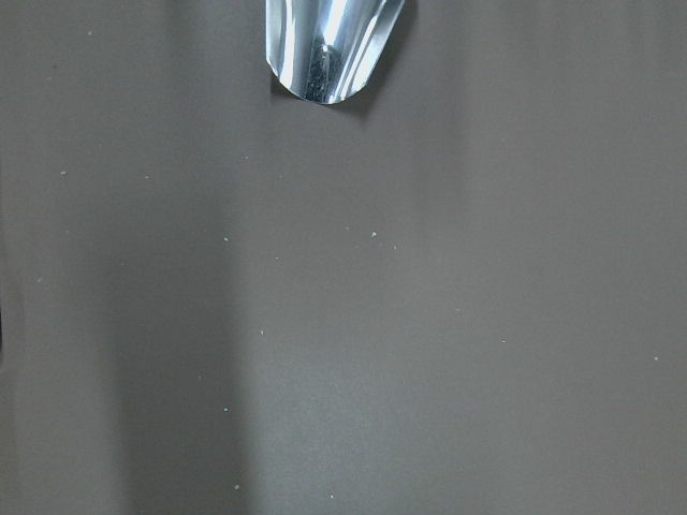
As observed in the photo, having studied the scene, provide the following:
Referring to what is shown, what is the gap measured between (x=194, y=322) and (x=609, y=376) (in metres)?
0.294

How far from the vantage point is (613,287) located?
35.1 cm

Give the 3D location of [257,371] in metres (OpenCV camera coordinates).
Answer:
(-0.060, 0.080, 0.341)

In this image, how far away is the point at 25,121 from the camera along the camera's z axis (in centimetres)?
33.0

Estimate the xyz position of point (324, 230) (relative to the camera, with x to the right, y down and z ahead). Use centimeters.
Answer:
(-1.4, -1.8, 34.0)

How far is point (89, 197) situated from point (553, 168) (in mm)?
318

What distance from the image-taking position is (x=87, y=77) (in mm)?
331

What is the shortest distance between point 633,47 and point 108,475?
469mm

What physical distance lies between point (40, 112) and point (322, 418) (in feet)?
0.924

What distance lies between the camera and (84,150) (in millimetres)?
332

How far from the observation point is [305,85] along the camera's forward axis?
0.324 meters

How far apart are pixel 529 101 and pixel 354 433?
261 mm

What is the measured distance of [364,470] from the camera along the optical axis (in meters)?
0.347

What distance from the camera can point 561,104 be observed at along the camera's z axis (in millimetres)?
345

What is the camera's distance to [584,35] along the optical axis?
0.344 meters

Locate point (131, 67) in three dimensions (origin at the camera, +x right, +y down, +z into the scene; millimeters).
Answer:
(-143, -127, 332)

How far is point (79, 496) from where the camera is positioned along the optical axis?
0.338 m
